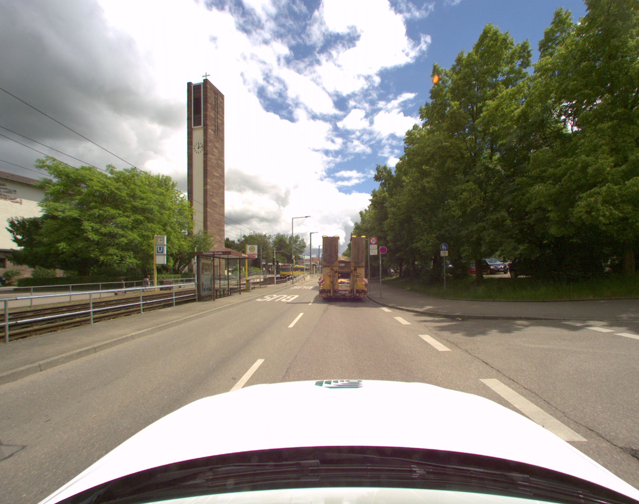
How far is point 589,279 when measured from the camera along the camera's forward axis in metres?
12.1

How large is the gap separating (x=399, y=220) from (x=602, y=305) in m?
10.6

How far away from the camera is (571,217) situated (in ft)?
33.8

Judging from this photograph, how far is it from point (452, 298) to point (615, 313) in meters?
7.09

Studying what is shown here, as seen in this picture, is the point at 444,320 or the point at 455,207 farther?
the point at 455,207

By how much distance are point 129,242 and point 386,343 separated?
24080 millimetres

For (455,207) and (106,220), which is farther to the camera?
(106,220)

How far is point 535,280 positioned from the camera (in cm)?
1433

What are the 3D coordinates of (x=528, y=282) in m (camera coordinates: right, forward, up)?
(10.70, 14.21, -1.57)

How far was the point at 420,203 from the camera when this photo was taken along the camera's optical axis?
16.2 m

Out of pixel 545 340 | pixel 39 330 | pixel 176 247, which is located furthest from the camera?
pixel 176 247

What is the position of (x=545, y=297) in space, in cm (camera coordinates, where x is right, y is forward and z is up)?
(861, 1049, -172)

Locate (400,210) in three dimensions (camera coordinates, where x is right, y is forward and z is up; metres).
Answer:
(5.13, 18.08, 2.54)

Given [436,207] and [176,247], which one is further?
[176,247]

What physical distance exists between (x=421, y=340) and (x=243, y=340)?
4.03 meters

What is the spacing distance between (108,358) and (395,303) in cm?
1110

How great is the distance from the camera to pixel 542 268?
44.3 feet

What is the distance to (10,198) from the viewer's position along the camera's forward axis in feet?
139

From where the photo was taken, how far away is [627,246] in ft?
37.3

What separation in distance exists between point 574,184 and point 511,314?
5.00 meters

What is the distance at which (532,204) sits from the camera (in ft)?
38.9

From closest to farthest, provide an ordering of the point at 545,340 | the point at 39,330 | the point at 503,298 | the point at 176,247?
the point at 545,340, the point at 39,330, the point at 503,298, the point at 176,247

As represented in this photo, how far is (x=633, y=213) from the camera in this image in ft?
25.5
